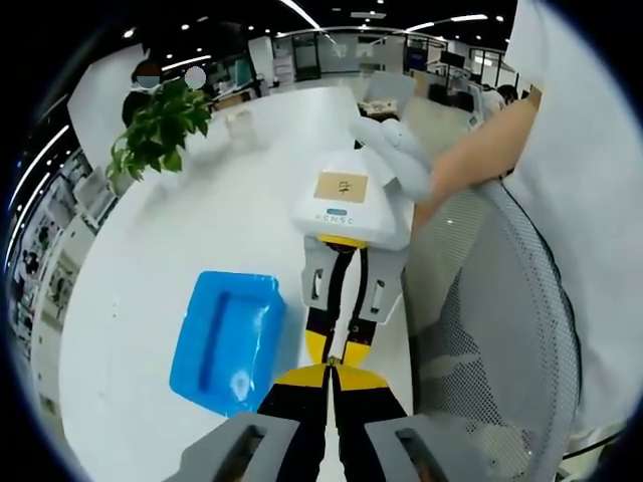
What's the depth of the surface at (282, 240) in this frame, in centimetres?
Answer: In this image, the depth of the surface at (282, 240) is roughly 33.7 centimetres.
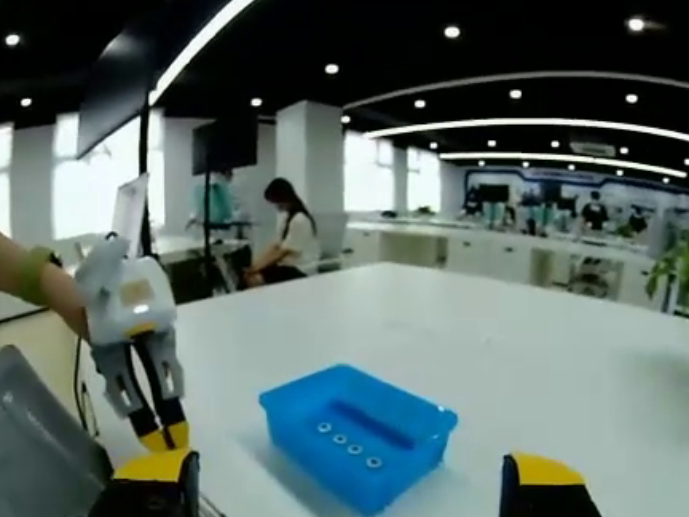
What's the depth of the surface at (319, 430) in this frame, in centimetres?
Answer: In this image, the depth of the surface at (319, 430) is roughly 32.7 centimetres.
